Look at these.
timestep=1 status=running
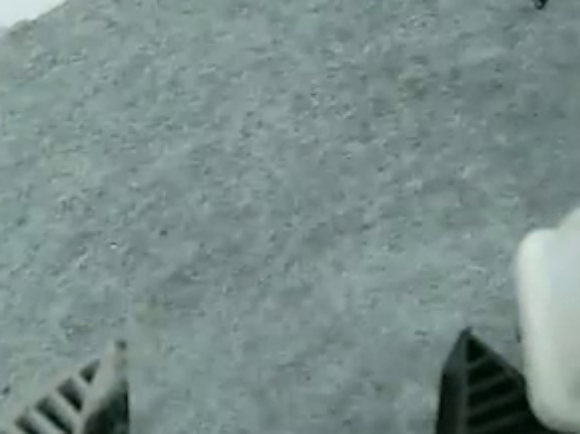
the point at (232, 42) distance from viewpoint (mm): 389
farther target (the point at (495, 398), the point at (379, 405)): point at (379, 405)
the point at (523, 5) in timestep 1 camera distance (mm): 361
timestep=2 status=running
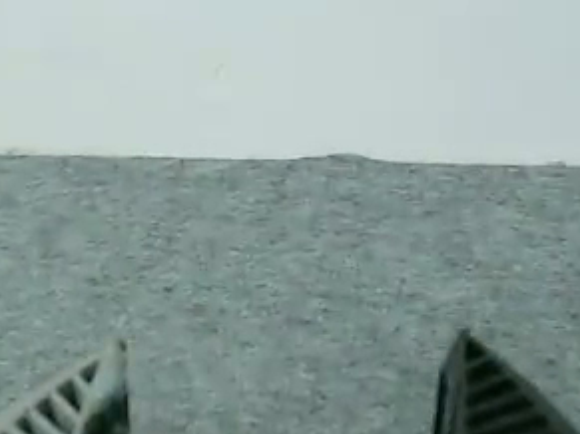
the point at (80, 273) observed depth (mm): 391
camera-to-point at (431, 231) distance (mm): 388
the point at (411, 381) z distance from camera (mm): 309
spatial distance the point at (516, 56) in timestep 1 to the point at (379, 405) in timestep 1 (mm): 153
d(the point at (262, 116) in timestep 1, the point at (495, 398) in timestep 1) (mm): 250
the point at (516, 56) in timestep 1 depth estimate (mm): 342
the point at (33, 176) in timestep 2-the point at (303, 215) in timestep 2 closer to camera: point at (303, 215) in timestep 2
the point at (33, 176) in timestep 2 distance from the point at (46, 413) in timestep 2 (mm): 395
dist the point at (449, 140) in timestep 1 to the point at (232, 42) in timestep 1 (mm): 117
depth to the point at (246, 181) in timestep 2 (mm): 449
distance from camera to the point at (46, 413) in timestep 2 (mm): 109
